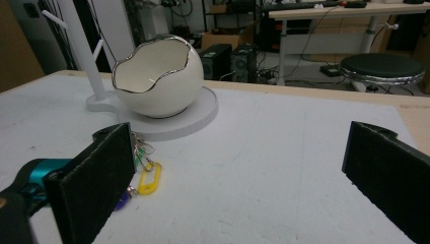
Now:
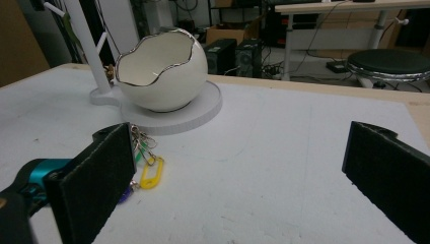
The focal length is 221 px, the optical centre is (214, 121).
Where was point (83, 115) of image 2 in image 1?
[80, 122]
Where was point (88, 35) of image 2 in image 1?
[85, 42]
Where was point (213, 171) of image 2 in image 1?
[210, 176]
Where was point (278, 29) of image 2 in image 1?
[272, 35]
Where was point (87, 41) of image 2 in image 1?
[83, 48]
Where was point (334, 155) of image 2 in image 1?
[328, 158]
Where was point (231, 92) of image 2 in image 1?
[227, 97]
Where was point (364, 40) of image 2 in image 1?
[356, 44]
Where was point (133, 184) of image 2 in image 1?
[131, 190]
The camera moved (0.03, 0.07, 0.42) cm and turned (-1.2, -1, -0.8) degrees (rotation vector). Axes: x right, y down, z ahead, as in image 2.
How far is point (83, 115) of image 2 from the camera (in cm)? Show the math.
Same point in image 1: (80, 122)
Lens distortion: small
Corrected for the turn = (80, 122) rotated by (1.2, 1, 0.8) degrees = (85, 116)
Parallax in x = 85 − 83 = 2 px, too small to triangulate
Estimated depth ≈ 37.4 cm
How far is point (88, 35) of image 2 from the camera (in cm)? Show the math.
Same point in image 1: (85, 42)
Lens distortion: small
Corrected for the turn = (85, 42) rotated by (1.2, 1, 0.8) degrees = (90, 36)
Parallax in x = 90 − 88 = 2 px, too small to triangulate
Estimated depth ≈ 36.1 cm
